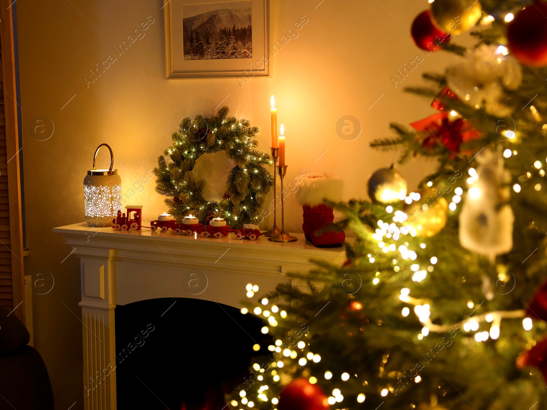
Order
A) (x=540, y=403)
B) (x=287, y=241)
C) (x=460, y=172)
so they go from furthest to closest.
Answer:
(x=287, y=241), (x=460, y=172), (x=540, y=403)

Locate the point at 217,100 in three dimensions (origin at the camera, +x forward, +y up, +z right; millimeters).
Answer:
(2126, 511, -274)

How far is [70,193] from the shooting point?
2.43m

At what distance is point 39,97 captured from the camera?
2.44 meters

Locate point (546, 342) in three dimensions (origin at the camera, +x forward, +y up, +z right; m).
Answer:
(0.55, -0.17, 0.34)

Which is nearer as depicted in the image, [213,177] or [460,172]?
[460,172]

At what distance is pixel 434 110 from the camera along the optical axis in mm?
1848

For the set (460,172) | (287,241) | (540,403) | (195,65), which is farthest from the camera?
(195,65)

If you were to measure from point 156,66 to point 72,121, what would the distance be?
589 mm

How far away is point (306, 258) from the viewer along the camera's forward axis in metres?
1.68

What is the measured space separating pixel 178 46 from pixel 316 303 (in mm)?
1720

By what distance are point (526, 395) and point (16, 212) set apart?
2.26m

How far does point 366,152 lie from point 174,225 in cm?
90

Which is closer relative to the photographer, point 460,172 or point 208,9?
point 460,172

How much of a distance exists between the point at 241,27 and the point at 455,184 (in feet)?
5.21

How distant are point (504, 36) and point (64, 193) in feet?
7.61

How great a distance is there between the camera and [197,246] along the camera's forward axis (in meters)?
1.86

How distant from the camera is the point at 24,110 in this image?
2467 millimetres

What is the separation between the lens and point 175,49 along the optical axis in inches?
84.7

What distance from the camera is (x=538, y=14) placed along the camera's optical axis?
58 centimetres

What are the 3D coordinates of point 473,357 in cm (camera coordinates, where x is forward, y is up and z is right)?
(57, -20, 26)

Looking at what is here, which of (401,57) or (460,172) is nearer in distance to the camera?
(460,172)

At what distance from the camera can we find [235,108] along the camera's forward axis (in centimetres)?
210
